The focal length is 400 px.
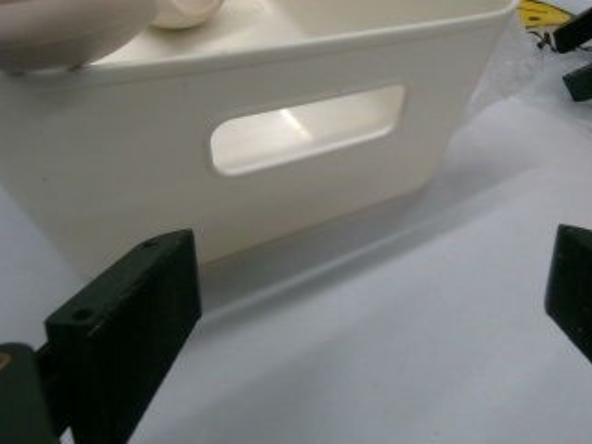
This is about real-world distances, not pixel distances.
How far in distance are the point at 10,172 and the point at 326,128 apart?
0.16 metres

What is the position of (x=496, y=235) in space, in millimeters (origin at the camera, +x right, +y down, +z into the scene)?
(99, 7, 189)

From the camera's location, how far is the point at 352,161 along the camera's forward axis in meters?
0.16

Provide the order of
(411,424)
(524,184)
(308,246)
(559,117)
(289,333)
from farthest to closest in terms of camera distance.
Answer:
(559,117) → (524,184) → (308,246) → (289,333) → (411,424)

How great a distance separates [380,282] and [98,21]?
0.435ft

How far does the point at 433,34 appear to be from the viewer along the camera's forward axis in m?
0.12

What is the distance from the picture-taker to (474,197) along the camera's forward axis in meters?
0.21

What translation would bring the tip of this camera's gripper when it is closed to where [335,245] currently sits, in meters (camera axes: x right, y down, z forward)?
(-0.001, 0.003, 0.071)

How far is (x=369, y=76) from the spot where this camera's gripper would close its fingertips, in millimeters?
56

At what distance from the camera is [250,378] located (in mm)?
143

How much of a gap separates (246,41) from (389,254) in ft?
0.68

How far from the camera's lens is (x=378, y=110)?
249 millimetres

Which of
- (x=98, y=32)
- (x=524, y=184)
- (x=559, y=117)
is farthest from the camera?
(x=559, y=117)

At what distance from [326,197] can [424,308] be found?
0.203ft

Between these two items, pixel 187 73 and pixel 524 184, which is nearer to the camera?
pixel 187 73

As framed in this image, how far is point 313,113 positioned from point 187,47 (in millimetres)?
114

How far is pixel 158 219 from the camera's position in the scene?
0.14 metres

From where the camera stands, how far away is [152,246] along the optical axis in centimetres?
8.8

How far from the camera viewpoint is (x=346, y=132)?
23.5 cm

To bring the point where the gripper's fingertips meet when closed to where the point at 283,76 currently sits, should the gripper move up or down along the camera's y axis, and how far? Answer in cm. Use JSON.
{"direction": "up", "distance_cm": 4.8}

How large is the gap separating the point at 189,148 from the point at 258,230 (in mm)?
55

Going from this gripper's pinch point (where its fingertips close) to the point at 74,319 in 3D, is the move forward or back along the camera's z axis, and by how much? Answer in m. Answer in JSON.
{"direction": "back", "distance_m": 0.047}

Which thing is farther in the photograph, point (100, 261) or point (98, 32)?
point (100, 261)

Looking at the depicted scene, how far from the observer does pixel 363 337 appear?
0.506 feet

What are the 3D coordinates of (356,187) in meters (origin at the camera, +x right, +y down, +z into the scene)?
(0.026, -0.015, 0.172)

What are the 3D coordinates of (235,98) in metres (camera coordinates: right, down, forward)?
(-0.016, -0.034, 0.111)

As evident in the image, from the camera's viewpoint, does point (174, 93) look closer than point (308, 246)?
Yes
